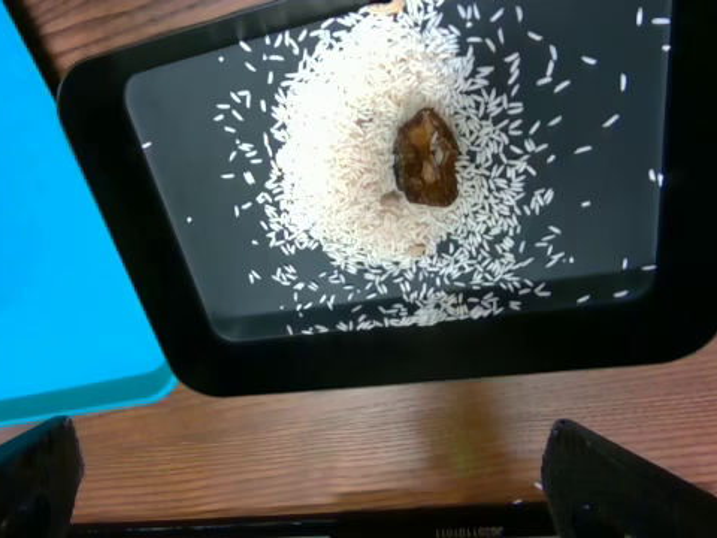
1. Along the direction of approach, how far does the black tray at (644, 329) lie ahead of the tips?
Around 137 millimetres forward.
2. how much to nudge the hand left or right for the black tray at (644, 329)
Probably 168 millimetres to the right.
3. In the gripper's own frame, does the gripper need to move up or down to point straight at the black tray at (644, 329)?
You'd move down.
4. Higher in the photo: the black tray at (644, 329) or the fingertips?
In the photo, the black tray at (644, 329) appears higher than the fingertips.
